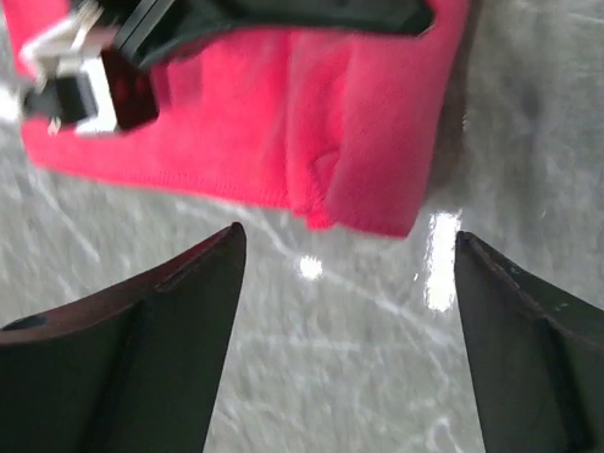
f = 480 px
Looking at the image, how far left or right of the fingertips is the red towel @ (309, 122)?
0.9 inches left
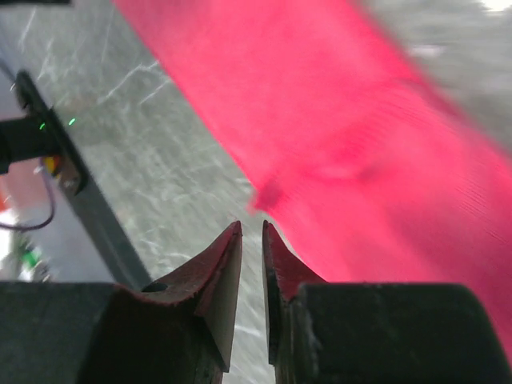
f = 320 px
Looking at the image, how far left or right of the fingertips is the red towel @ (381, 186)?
2.9 inches right
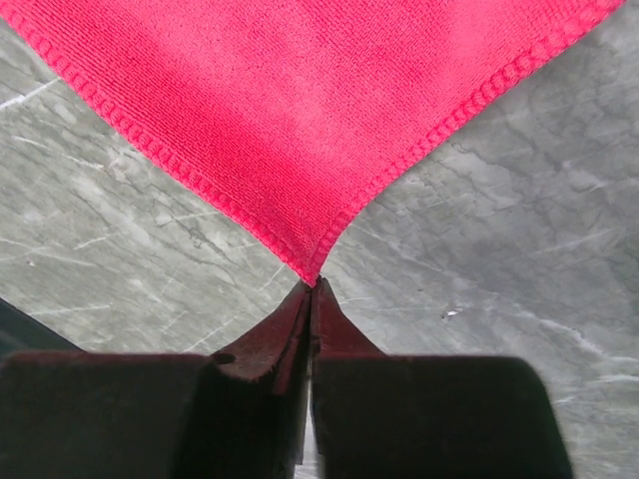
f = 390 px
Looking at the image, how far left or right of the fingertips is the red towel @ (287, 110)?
0.4 inches left
